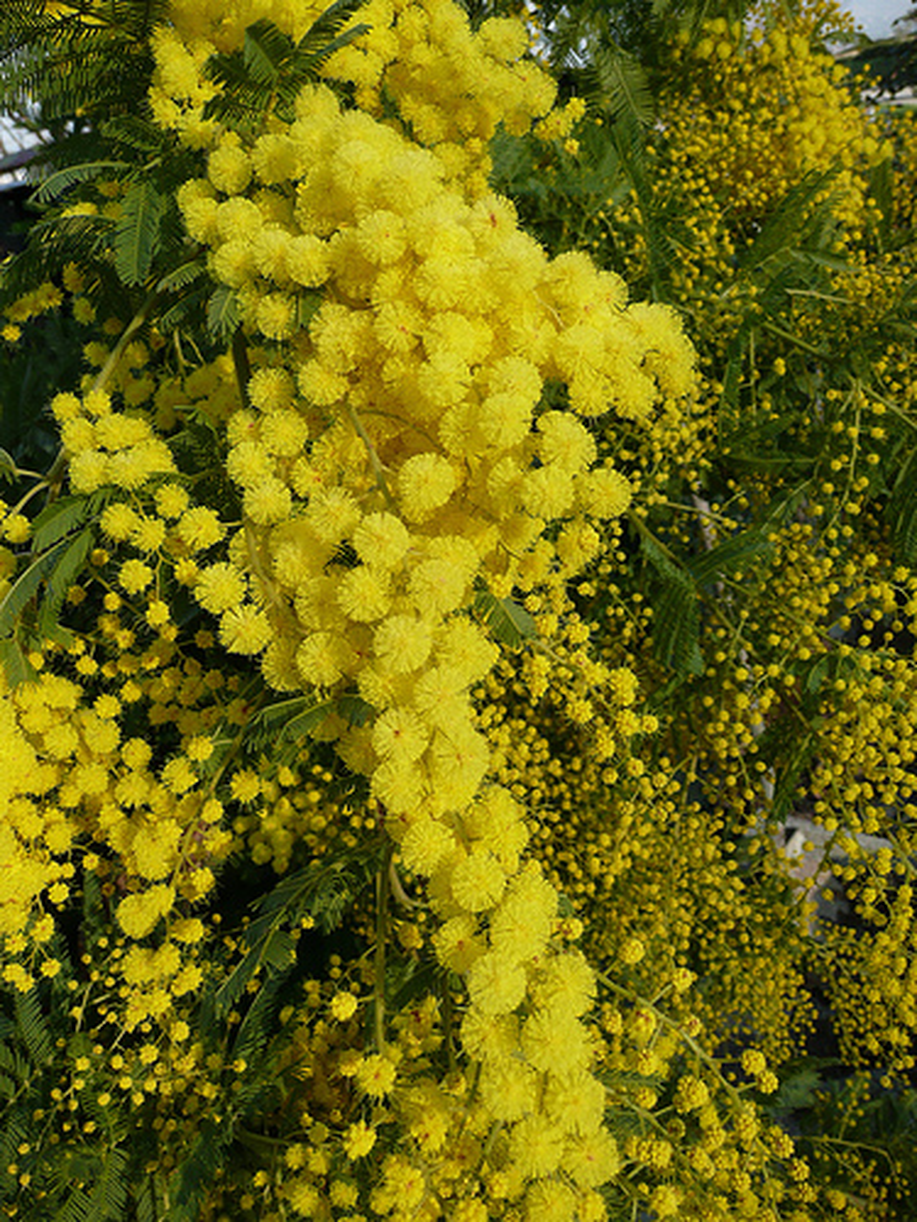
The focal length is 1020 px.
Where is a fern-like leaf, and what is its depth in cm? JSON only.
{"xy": [138, 233], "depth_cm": 15.4}
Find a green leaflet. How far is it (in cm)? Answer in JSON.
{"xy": [289, 910], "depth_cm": 18.0}
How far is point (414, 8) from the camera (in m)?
0.160
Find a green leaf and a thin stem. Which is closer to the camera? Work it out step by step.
Green leaf: at (673, 609), depth: about 20.4 cm
Thin stem: at (382, 951), depth: about 16.7 cm
Compare the depths: 16.7 < 20.4
Closer: thin stem
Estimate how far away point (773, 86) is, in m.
0.260
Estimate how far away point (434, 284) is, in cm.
12.6
